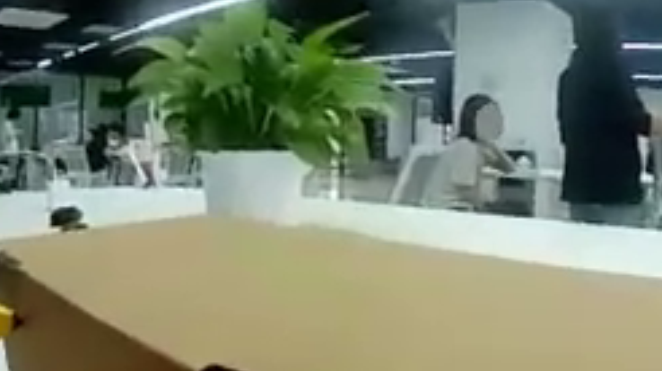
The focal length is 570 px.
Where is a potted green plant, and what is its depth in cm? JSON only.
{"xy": [259, 100], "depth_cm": 72.2}
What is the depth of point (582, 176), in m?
2.281
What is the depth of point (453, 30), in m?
4.953
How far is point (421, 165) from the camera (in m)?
2.035
